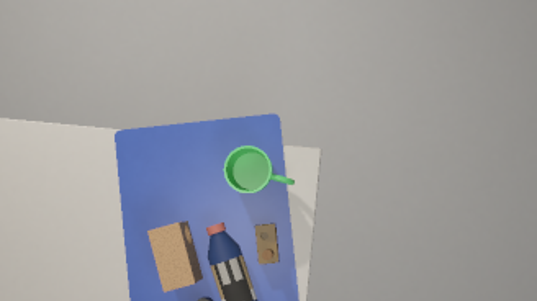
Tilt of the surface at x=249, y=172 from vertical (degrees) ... 90
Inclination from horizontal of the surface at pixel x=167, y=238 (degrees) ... 0
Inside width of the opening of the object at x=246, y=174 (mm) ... 68
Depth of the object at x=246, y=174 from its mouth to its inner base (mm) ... 60
